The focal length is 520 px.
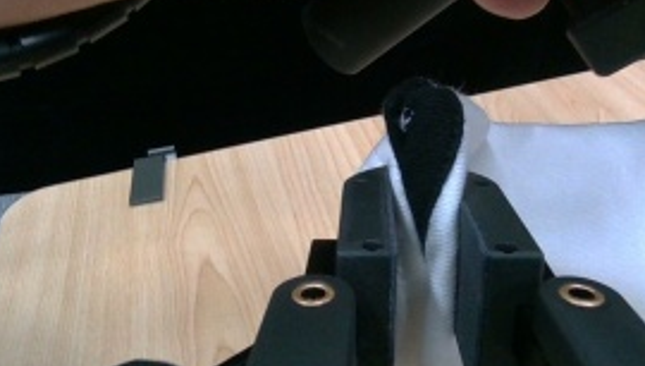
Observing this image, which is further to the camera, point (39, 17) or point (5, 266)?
point (5, 266)

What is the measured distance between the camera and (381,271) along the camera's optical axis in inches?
2.88

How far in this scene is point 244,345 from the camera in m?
0.260

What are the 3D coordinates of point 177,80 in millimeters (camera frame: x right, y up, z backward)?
(-249, 179, -924)

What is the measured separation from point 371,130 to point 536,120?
0.398 ft

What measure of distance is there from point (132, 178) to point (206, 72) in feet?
1.957

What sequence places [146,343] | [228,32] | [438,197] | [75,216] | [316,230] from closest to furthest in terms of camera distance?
[438,197], [146,343], [316,230], [75,216], [228,32]

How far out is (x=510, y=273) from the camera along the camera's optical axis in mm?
71

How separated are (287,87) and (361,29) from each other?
830 mm

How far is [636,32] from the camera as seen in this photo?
0.355ft

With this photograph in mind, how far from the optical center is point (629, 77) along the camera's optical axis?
0.400 meters

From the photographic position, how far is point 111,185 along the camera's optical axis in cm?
35.5

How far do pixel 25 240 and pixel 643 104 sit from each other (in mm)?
435

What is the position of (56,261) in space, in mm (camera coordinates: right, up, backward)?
(-152, -45, -311)

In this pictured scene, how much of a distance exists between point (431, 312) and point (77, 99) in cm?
97.7

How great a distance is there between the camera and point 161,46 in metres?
0.881

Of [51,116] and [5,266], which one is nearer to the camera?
[5,266]

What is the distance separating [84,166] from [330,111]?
492mm

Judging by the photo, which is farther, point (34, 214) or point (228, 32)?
point (228, 32)

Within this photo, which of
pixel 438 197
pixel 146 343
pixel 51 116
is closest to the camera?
pixel 438 197

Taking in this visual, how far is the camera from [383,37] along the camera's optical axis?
0.133 meters

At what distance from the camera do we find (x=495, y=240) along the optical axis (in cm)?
7.5

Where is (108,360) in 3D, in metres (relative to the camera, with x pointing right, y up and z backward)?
(-0.103, -0.086, -0.263)
